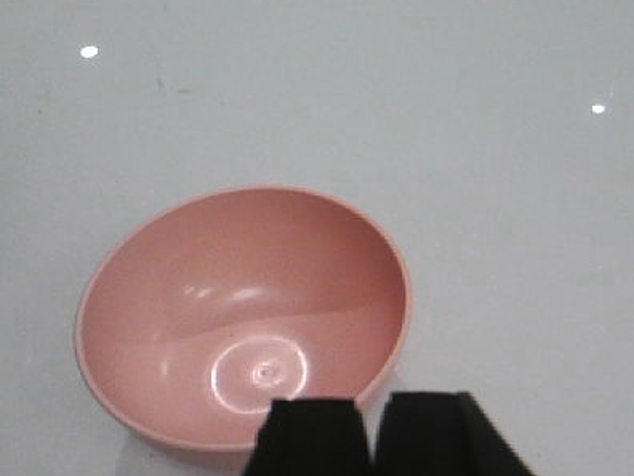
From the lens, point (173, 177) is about 46.7 centimeters away.
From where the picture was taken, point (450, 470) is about 9.2 centimeters away.
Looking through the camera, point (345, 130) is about 48.7 centimeters away.
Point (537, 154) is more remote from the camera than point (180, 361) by 10.3 centimeters.
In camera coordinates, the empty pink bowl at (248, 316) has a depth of 37.0 centimeters.
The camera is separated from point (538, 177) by 44.4 centimeters.
